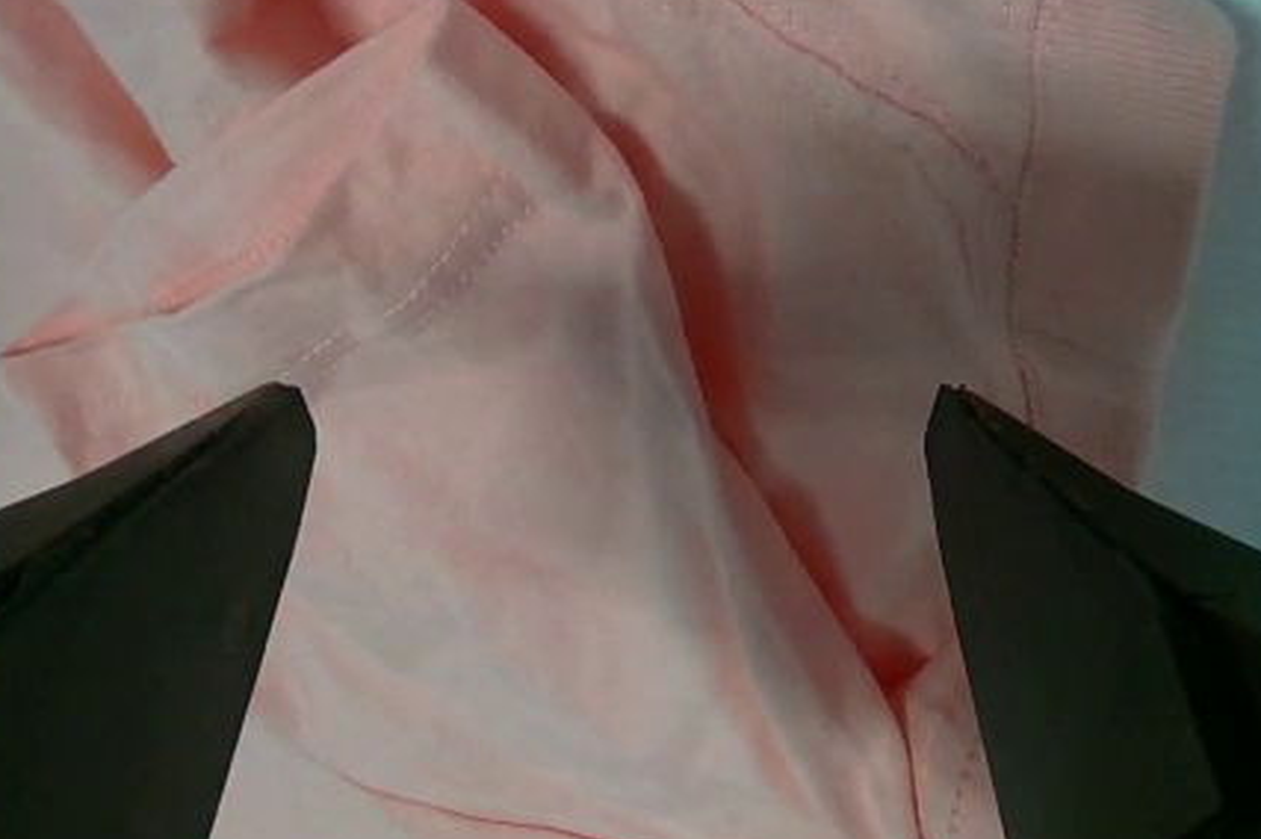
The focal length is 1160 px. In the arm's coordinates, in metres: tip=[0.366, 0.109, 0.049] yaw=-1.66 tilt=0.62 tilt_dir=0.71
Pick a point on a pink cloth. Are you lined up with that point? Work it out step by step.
Pink cloth: pixel (500, 36)
Where the gripper would land, going straight down: (729, 303)
Gap right in the picture ≈ -0.036 m
Gap up in the picture ≈ 0.038 m
Picture right, in the arm's axes = (cos(yaw), sin(yaw)) = (cos(-1.66), sin(-1.66)) = (-0.089, -0.996)
Picture up, in the arm's axes = (-sin(yaw), cos(yaw)) = (0.996, -0.089)
Move = gap right × picture right + gap up × picture up = -0.036 × (-0.089, -0.996) + 0.038 × (0.996, -0.089) = (0.041, 0.032) m
Target = tip + move = (0.366, 0.109) + (0.041, 0.032) = (0.407, 0.141) m
Distance to move = √(0.041² + 0.032²) = 0.052 m
Lined up (within 0.02 m)? 0.052 ≥ 0.02, so no
